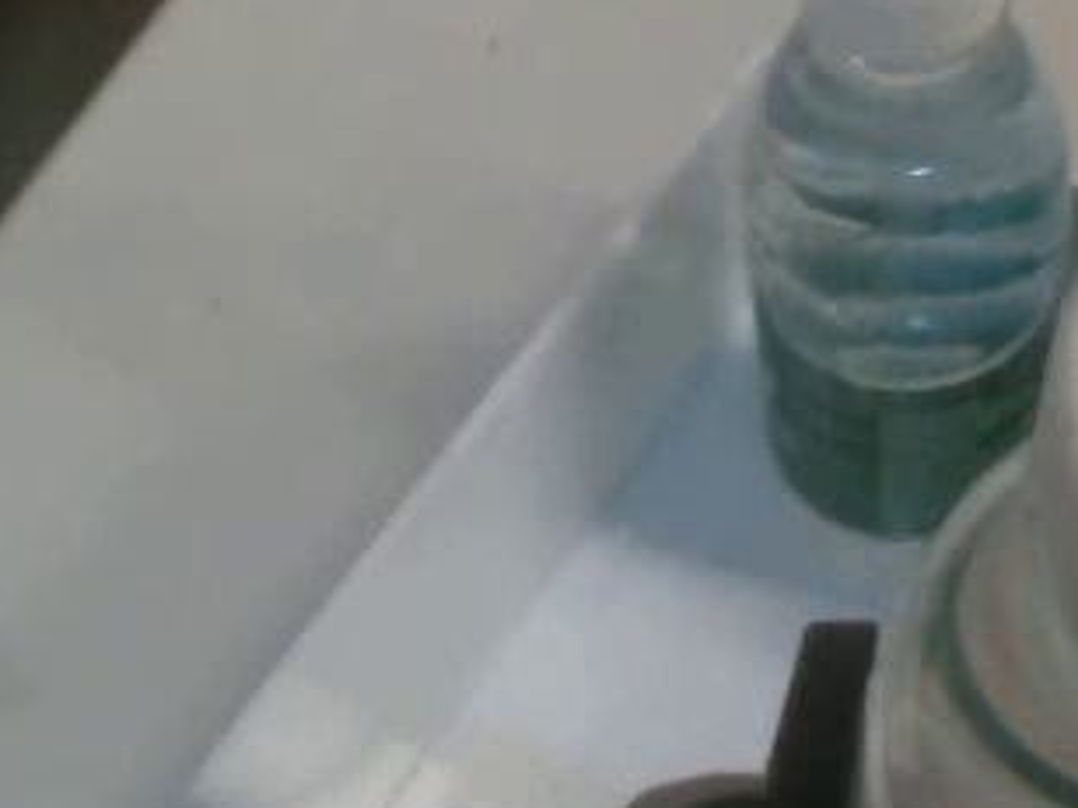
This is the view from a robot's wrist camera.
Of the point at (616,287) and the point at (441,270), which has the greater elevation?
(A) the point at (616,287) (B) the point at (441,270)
A
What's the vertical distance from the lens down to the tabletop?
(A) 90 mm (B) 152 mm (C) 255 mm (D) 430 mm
D
